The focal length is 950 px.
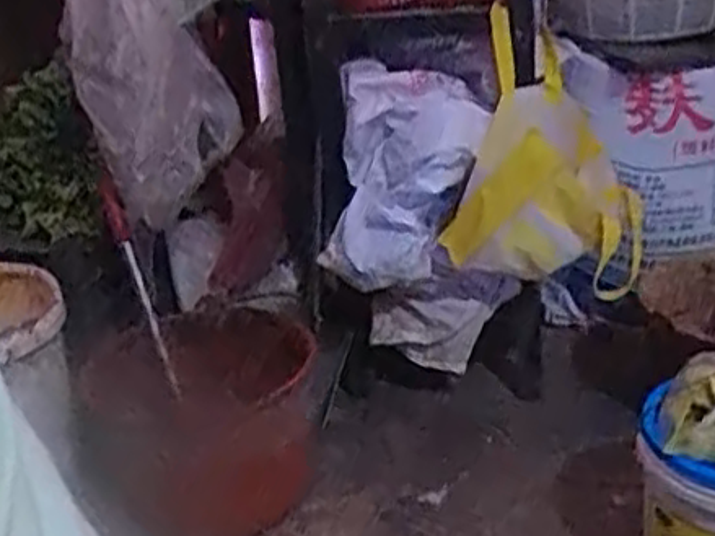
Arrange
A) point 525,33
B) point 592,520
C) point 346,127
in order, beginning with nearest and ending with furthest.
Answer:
1. point 525,33
2. point 346,127
3. point 592,520

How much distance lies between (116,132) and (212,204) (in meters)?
0.310

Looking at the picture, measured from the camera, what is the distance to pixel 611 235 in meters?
1.328

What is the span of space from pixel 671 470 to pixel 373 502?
478 millimetres

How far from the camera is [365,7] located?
4.006 feet

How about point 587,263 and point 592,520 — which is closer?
point 592,520

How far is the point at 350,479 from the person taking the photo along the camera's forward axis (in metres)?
1.380

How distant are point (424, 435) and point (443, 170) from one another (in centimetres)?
48.2

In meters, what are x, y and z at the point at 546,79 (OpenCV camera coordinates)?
(0.240, -0.240, 1.215)

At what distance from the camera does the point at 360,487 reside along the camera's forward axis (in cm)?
137.3

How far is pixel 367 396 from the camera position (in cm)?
159.1

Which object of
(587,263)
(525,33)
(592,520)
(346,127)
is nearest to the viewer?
(525,33)

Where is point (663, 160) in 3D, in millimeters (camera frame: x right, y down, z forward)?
(510, -179, 1584)

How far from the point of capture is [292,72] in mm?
1321

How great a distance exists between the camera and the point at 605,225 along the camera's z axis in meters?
1.309

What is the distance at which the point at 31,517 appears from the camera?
0.252 metres

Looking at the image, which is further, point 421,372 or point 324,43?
point 421,372

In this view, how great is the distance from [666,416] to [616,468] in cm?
31.5

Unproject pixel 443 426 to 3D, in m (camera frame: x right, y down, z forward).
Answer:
(0.144, 0.264, 1.573)

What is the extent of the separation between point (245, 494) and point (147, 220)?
1.411ft

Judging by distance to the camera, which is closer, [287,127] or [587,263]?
[287,127]

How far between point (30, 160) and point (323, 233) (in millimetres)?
452

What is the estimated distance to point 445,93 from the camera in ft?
4.088
